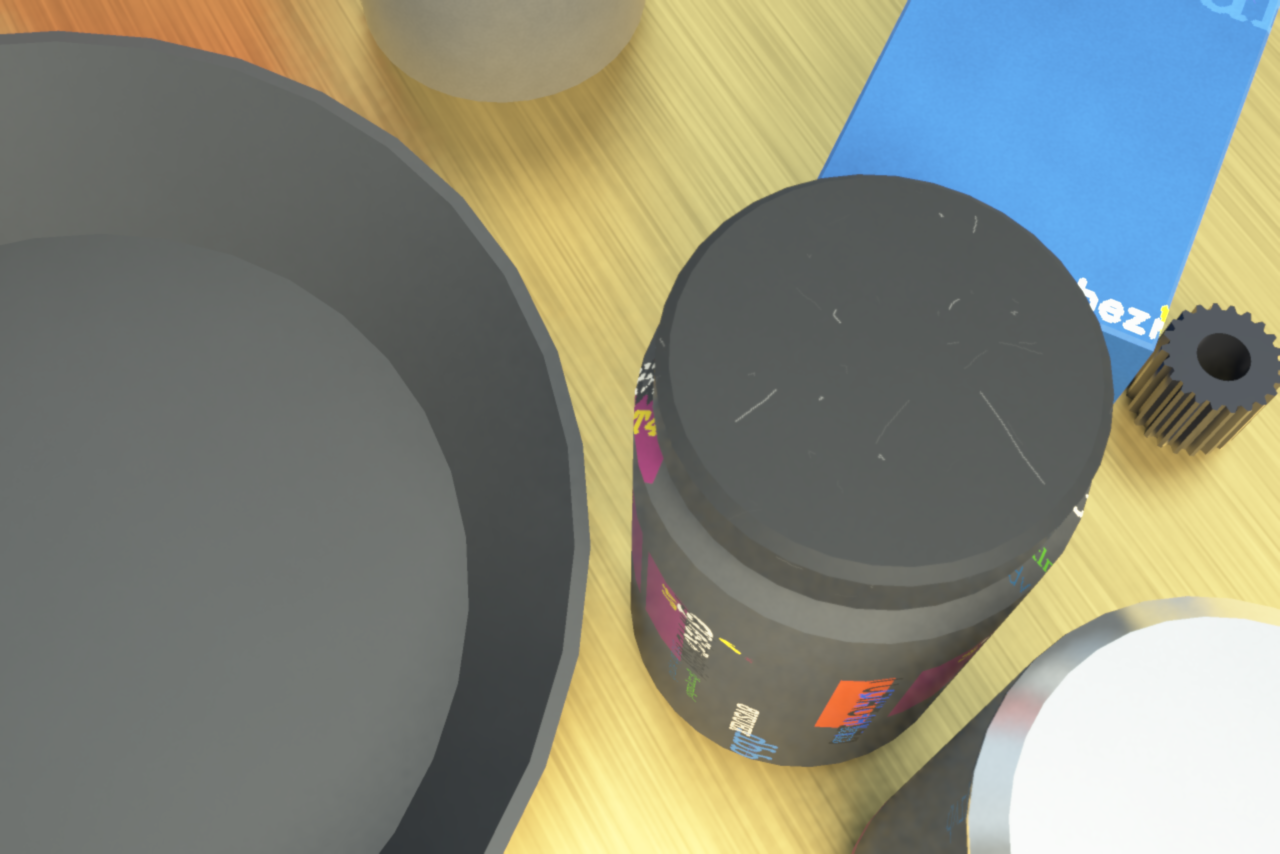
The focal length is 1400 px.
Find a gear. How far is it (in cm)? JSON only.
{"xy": [1197, 397], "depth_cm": 30.1}
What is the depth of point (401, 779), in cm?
28.5
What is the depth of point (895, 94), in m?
0.274
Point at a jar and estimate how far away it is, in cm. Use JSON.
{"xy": [854, 459], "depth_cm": 19.0}
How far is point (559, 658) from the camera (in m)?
0.255
